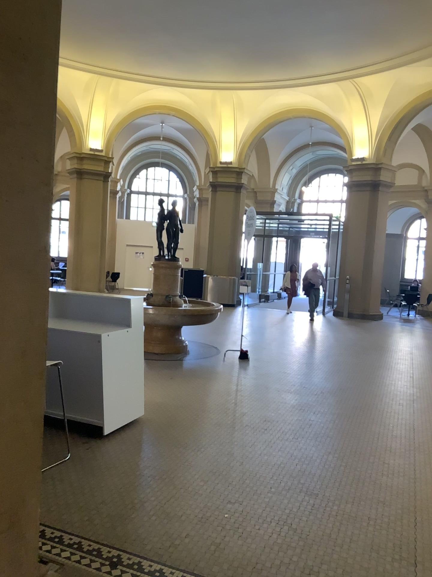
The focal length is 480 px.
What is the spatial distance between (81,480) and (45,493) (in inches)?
10.9

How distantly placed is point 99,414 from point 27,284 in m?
2.80

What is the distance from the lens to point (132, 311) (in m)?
4.77

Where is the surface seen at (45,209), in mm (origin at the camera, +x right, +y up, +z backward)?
(-570, 243, -1611)

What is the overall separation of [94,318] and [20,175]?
11.0 ft

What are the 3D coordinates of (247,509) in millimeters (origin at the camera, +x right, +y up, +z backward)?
(205, -1435, -3043)

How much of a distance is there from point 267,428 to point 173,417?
0.91 meters

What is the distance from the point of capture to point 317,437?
4.35 m

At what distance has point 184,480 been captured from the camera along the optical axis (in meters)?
3.37

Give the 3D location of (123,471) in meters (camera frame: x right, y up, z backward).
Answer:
(-0.66, -1.36, -3.46)

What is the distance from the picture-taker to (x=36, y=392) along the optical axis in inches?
64.6

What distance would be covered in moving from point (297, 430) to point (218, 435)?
0.77m

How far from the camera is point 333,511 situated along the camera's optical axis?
3088 millimetres

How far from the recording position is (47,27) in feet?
5.24

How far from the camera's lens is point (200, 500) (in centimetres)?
311

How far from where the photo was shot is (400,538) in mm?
2838

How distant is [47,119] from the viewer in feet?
5.22

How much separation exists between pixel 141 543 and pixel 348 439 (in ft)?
7.72
